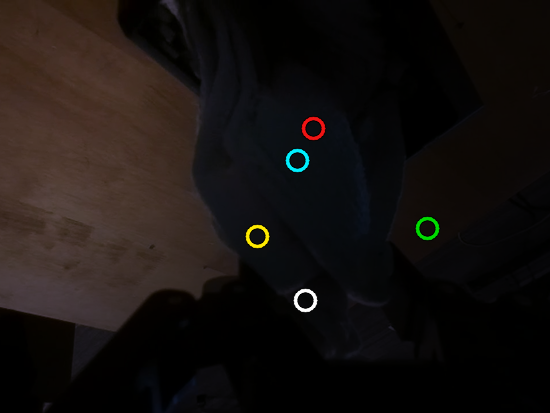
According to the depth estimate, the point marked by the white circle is 15 cm from the camera.
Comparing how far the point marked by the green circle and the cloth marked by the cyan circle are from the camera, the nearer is the cloth marked by the cyan circle.
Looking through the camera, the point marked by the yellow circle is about 14 cm away.
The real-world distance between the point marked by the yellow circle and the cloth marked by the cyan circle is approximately 3 cm.
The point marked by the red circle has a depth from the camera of 15 cm.
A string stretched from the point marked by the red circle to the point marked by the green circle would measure 36 cm.
